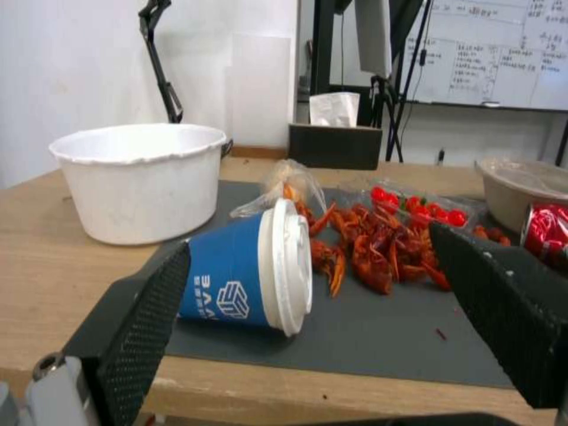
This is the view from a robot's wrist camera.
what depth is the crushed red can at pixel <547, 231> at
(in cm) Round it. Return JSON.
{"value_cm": 36}
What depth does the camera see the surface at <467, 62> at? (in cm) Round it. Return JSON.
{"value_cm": 228}
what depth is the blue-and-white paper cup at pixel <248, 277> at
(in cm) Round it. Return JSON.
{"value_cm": 22}
